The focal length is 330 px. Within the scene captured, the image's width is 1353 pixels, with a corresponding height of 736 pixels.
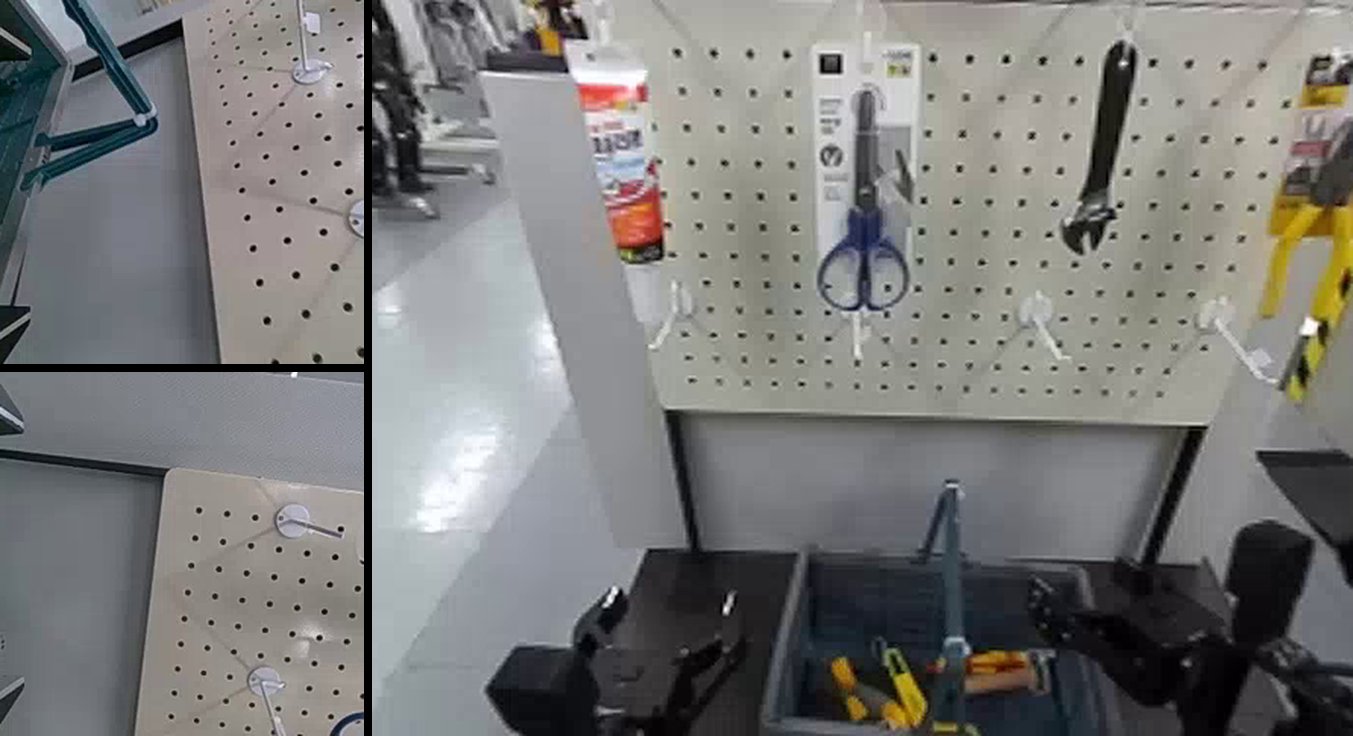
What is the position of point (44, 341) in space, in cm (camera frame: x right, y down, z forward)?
(-14.4, 16.9, 34.7)

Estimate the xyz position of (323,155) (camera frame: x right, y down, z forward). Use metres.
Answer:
(0.127, -0.024, 0.289)

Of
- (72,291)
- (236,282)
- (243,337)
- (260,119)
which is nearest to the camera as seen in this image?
(243,337)

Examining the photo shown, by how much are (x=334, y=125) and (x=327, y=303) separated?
162 millimetres

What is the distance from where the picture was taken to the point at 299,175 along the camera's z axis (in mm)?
290

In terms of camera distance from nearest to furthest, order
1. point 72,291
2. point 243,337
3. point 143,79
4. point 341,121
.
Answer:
point 243,337 → point 341,121 → point 72,291 → point 143,79

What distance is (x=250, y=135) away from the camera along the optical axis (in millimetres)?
333

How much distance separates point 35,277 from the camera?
396 millimetres

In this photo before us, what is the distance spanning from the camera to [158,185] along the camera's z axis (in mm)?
388

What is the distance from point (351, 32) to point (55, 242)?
0.419 m

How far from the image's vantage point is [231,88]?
1.242ft

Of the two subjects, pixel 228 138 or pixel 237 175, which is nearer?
pixel 237 175

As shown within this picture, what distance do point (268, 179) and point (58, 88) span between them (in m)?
0.230

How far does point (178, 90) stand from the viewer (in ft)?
1.508

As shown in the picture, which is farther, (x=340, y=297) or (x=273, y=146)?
(x=273, y=146)

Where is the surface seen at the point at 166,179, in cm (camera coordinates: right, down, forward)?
(-1.8, -0.3, 38.7)

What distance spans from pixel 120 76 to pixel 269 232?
171mm

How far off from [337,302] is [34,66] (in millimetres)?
378

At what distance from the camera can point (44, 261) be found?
404 millimetres

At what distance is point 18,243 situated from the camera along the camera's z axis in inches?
9.26

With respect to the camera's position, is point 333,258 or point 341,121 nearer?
point 333,258

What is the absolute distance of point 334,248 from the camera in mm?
248
